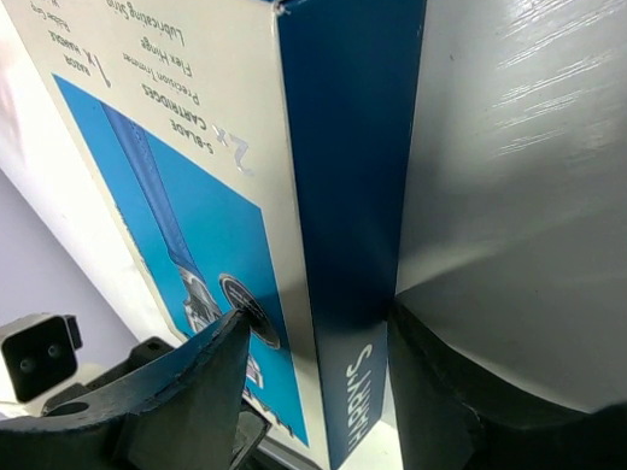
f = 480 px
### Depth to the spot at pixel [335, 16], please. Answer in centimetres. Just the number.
6.9

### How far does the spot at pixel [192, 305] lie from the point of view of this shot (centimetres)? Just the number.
17.9

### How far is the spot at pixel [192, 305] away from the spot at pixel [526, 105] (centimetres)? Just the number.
13.8

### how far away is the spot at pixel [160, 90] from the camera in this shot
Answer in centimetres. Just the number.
9.5

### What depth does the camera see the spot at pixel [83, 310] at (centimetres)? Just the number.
74.6

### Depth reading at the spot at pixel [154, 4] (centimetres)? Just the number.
8.0

